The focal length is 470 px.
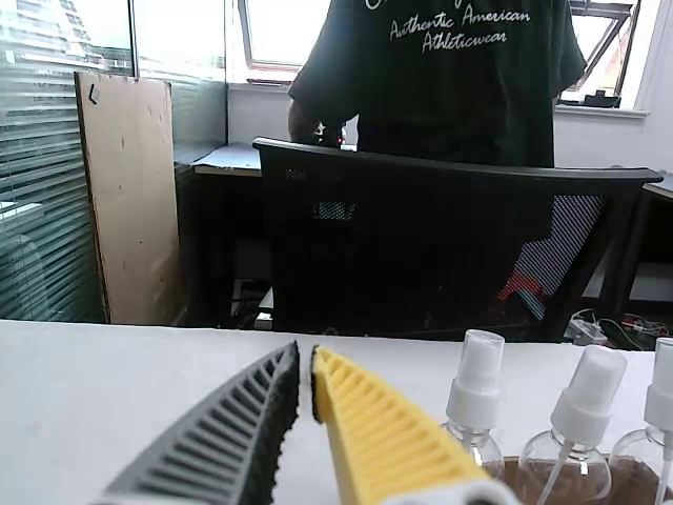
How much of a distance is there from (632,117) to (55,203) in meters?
2.212

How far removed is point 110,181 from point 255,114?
111.4cm

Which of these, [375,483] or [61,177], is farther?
[61,177]

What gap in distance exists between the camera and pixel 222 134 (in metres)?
1.979

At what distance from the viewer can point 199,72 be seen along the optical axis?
166.1 centimetres

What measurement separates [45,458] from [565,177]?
62.7 centimetres

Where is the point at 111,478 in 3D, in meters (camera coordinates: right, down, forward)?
(-0.151, 0.150, 0.320)

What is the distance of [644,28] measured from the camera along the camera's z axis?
79.72 inches

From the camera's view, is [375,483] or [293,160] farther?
[293,160]

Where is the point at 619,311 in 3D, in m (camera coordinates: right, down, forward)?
(1.273, 0.258, 2.143)

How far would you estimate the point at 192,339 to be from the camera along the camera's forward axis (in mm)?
494

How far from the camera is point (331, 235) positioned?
27.43 inches

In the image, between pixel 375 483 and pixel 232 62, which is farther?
pixel 232 62

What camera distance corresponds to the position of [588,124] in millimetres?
2087

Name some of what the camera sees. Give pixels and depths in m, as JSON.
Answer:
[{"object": "slatted blinds", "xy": [42, 158], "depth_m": 0.859}]

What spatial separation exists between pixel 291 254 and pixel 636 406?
47.1 cm

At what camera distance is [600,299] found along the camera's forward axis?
2230 millimetres

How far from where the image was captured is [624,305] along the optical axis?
213.6cm
